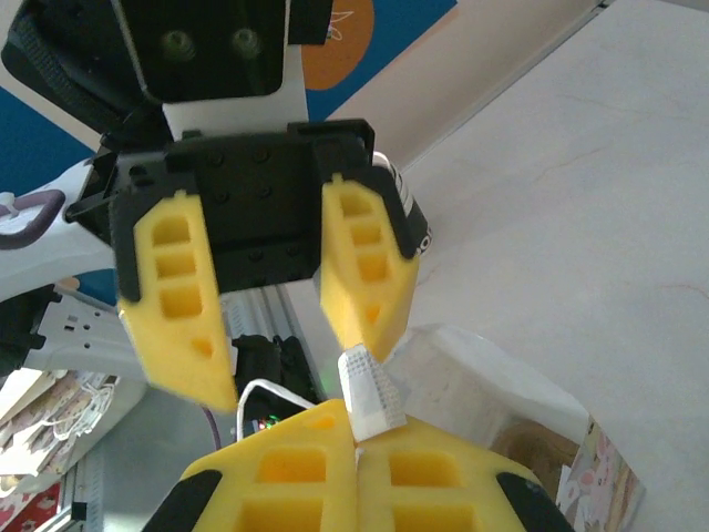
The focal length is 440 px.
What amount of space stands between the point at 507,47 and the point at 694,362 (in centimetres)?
57.0

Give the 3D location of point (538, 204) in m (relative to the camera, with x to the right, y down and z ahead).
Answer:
(0.241, -0.080, 0.560)

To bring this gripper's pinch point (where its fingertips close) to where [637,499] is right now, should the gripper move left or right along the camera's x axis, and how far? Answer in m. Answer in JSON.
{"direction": "right", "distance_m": 0.243}

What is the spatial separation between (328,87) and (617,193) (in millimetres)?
425

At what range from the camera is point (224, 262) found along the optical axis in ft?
0.58

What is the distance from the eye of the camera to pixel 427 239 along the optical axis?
610mm

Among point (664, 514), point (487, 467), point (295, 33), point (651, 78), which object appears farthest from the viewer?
point (651, 78)

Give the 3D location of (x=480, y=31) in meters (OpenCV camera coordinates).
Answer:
(0.205, -0.377, 0.694)

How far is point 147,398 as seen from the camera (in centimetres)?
80.2

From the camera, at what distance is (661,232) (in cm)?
46.2

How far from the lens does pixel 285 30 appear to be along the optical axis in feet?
0.40

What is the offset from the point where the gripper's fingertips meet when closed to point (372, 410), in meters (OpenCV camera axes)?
(0.002, -0.009, -0.019)

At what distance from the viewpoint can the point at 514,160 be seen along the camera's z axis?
2.017 ft

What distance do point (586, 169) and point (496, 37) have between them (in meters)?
0.31

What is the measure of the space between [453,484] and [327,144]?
12.1cm

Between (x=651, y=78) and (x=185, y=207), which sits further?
(x=651, y=78)

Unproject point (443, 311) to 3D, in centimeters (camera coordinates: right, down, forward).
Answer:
(11.7, 5.9, 56.0)

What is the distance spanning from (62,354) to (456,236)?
47.9 cm

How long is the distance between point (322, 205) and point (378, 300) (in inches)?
1.54

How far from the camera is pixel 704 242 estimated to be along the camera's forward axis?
436 mm

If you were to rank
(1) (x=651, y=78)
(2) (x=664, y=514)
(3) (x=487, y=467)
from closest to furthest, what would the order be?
(3) (x=487, y=467), (2) (x=664, y=514), (1) (x=651, y=78)

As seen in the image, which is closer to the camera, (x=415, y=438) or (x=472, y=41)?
(x=415, y=438)

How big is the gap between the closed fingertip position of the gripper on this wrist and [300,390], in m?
0.51

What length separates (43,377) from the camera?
29.94 inches

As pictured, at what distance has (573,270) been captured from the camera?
0.49 meters

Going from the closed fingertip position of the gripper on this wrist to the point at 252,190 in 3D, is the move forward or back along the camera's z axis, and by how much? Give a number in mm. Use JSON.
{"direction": "forward", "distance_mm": 68}

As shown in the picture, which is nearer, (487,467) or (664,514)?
(487,467)
